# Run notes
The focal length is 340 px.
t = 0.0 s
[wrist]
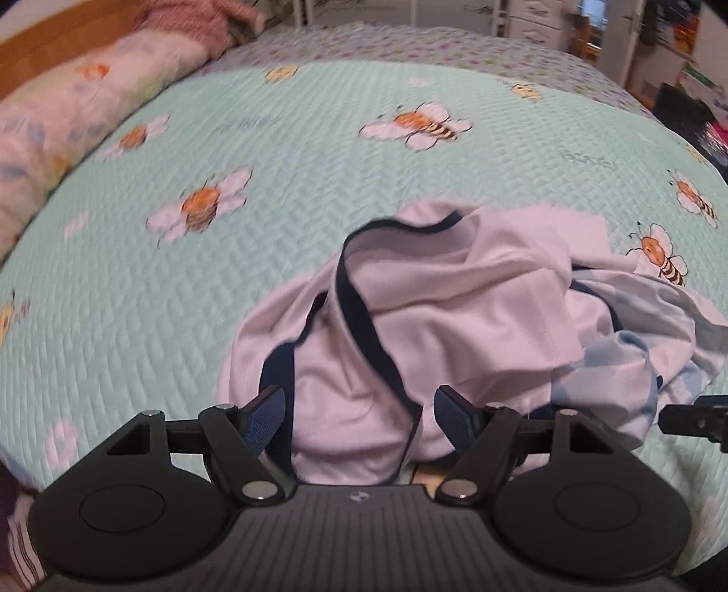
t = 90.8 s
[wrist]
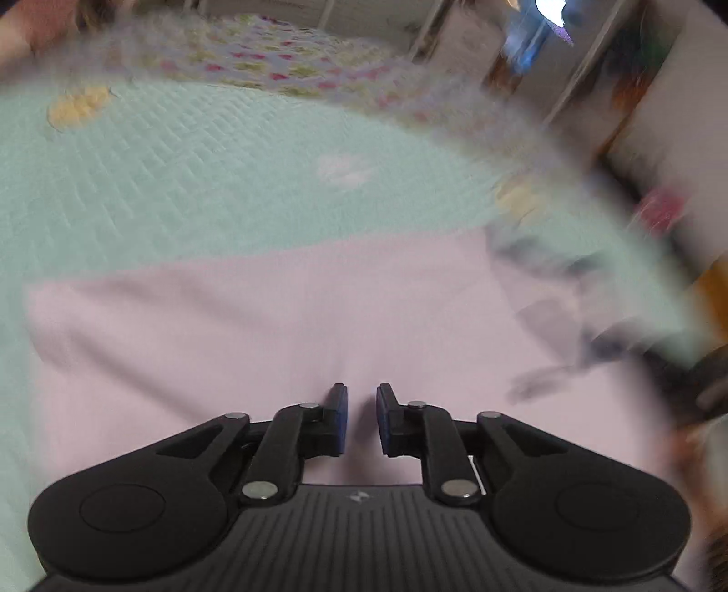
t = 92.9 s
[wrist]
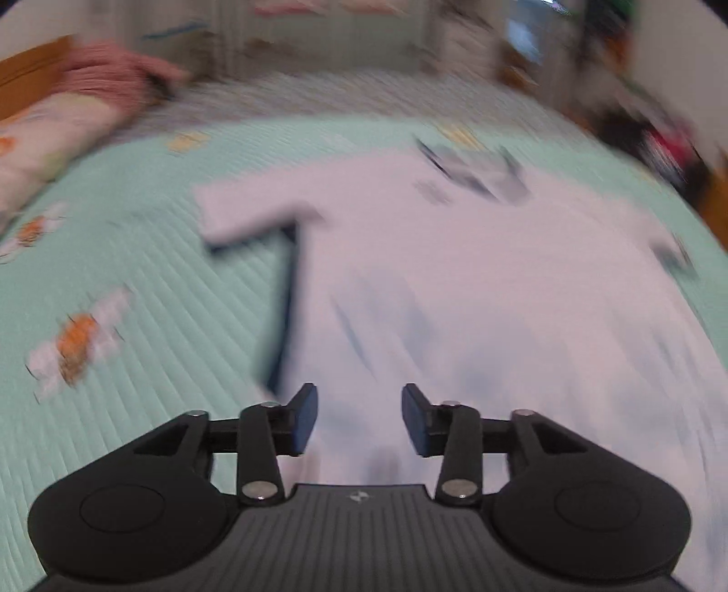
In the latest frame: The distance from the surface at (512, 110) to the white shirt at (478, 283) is 35 in.
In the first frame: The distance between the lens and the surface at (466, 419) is 4 in.
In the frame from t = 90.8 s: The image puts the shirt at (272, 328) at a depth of 7 in.
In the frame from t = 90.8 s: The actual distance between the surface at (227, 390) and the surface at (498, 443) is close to 5 in.
